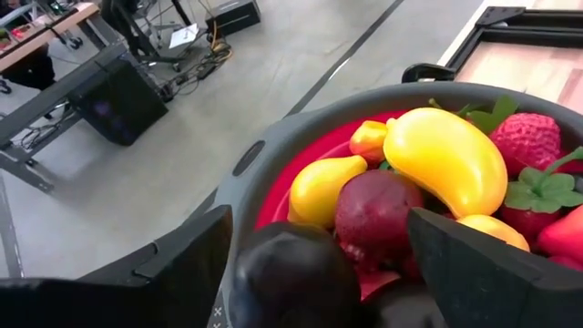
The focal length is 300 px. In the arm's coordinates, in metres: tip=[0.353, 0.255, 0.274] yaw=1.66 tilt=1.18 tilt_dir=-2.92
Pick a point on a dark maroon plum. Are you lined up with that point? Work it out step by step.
Dark maroon plum: at (293, 272)
Where the gripper would land if lowered vertically: (331, 243)
Error right in the picture ≈ -0.014 m
Error up in the picture ≈ -0.014 m
Picture right, in the arm's axes = (cos(yaw), sin(yaw)) = (cos(1.66), sin(1.66)) = (-0.089, 0.996)
Picture up, in the arm's axes = (-sin(yaw), cos(yaw)) = (-0.996, -0.089)
Move = error right × picture right + error up × picture up = -0.014 × (-0.089, 0.996) + (-0.014) × (-0.996, -0.089) = (0.015, -0.013) m
Goal = tip + move = (0.353, 0.255) + (0.015, -0.013) = (0.368, 0.242) m
Distance to move = √(0.015² + (-0.013)²) = 0.01985 m
Lined up (within 0.02 m)? 0.01985 < 0.02, so yes
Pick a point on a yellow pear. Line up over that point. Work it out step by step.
Yellow pear: at (318, 186)
Where the gripper would land if lowered vertically: (331, 243)
Error right in the picture ≈ -0.009 m
Error up in the picture ≈ 0.058 m
Picture right, in the arm's axes = (cos(yaw), sin(yaw)) = (cos(1.66), sin(1.66)) = (-0.089, 0.996)
Picture up, in the arm's axes = (-sin(yaw), cos(yaw)) = (-0.996, -0.089)
Move = error right × picture right + error up × picture up = -0.009 × (-0.089, 0.996) + 0.058 × (-0.996, -0.089) = (-0.057, -0.014) m
Goal = tip + move = (0.353, 0.255) + (-0.057, -0.014) = (0.296, 0.241) m
Distance to move = √((-0.057)² + (-0.014)²) = 0.059 m
Lined up already (within 0.02 m)? 0.059 ≥ 0.02, so no
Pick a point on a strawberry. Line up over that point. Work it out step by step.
Strawberry: at (527, 141)
Where the gripper would land if lowered vertically: (331, 243)
Error right in the picture ≈ 0.098 m
Error up in the picture ≈ 0.045 m
Picture right, in the arm's axes = (cos(yaw), sin(yaw)) = (cos(1.66), sin(1.66)) = (-0.089, 0.996)
Picture up, in the arm's axes = (-sin(yaw), cos(yaw)) = (-0.996, -0.089)
Move = error right × picture right + error up × picture up = 0.098 × (-0.089, 0.996) + 0.045 × (-0.996, -0.089) = (-0.054, 0.094) m
Goal = tip + move = (0.353, 0.255) + (-0.054, 0.094) = (0.299, 0.349) m
Distance to move = √((-0.054)² + 0.094²) = 0.108 m
Lined up already (within 0.02 m)? 0.108 ≥ 0.02, so no
